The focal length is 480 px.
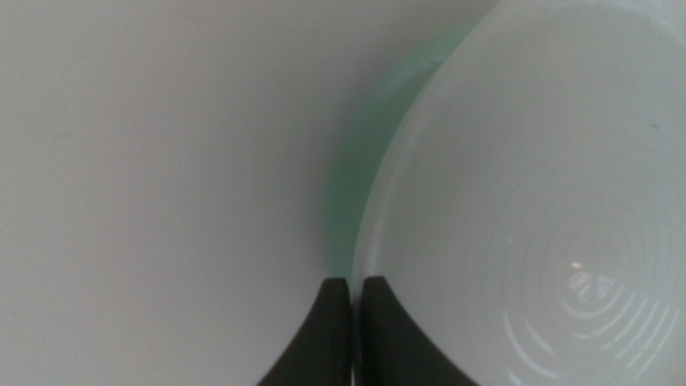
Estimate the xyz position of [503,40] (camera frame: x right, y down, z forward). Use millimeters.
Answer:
(45, -43, 136)

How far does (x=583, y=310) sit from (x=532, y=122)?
0.064 metres

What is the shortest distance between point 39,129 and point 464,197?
0.169 meters

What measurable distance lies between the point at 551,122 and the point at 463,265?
0.049m

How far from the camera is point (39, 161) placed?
0.645ft

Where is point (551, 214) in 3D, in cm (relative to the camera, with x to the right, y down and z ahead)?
(6.3, 0.7, 14.6)

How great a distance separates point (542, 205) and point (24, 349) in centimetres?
20.5

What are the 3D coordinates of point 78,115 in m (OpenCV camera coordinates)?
(-0.108, -0.032, 0.200)

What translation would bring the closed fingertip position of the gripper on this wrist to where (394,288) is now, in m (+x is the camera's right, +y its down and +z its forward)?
(0.011, -0.004, 0.020)

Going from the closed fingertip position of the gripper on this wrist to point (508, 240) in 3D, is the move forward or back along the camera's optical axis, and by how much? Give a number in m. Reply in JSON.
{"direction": "forward", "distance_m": 0.025}

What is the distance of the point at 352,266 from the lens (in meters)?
0.234

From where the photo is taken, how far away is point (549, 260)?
14.9 centimetres

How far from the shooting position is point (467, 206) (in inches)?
5.50

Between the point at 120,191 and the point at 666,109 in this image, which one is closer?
the point at 666,109

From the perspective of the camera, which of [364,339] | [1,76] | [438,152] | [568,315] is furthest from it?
[1,76]

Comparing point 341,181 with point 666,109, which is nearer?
point 666,109

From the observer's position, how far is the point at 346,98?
0.235m

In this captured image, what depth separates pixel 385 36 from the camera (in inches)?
9.46

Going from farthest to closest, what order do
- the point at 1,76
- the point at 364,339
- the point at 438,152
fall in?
the point at 1,76, the point at 438,152, the point at 364,339

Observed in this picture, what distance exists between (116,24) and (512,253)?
0.182m

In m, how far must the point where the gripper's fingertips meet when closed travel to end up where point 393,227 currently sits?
0.028

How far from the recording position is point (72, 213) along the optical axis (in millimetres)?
200

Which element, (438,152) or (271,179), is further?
(271,179)

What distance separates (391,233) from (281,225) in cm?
10.0

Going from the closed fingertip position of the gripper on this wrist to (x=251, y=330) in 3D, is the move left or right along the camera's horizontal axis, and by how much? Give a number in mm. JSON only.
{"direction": "left", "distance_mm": 46}

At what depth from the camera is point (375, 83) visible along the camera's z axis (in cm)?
23.8

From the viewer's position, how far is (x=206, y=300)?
0.218 metres
